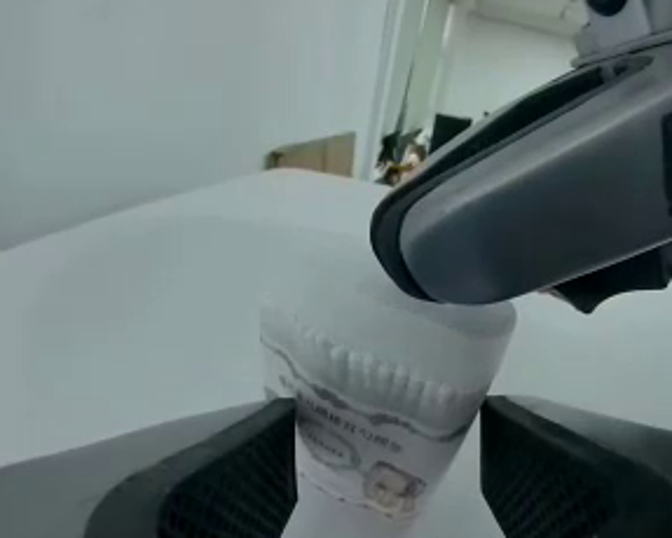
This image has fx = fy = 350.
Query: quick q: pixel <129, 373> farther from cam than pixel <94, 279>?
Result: No
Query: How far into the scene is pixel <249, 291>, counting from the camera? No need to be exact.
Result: 25 cm
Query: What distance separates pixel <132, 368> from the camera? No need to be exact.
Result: 18 cm
